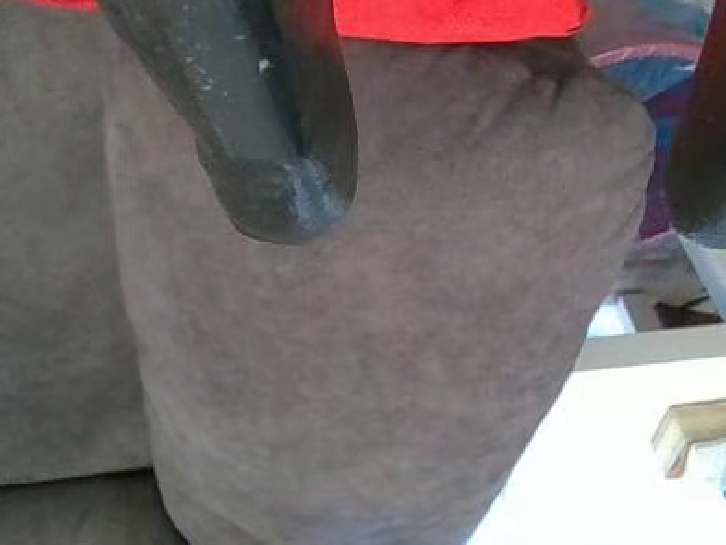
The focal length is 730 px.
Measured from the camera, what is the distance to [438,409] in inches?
15.83

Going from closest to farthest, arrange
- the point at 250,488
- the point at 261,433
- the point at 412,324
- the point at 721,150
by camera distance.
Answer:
the point at 721,150, the point at 412,324, the point at 261,433, the point at 250,488

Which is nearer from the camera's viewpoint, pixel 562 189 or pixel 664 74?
pixel 562 189

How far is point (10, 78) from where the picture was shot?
39.8cm

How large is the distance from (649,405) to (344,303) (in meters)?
0.65

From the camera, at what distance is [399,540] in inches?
22.06

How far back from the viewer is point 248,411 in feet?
1.43

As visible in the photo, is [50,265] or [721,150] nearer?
[721,150]

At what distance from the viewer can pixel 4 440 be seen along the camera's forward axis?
2.094 ft

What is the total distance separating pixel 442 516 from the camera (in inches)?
21.01

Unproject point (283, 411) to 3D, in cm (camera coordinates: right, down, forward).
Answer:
(-4.3, 7.8, 42.2)

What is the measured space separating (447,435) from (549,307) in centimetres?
11.3

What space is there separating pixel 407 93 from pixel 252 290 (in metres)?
0.12

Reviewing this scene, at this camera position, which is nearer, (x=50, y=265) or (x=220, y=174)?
(x=220, y=174)

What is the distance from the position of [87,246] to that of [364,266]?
23.1 centimetres

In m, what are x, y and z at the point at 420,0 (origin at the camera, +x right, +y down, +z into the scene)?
(0.023, -0.110, 0.288)

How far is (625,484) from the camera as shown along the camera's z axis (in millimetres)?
1014

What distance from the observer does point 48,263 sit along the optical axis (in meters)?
0.48

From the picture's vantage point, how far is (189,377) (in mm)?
441

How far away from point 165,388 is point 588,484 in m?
0.71

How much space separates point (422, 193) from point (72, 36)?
0.21 meters

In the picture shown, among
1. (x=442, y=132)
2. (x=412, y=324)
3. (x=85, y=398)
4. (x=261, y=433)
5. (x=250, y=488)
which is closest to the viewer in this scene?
(x=442, y=132)

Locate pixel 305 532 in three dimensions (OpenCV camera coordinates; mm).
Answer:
(-40, 190, 550)
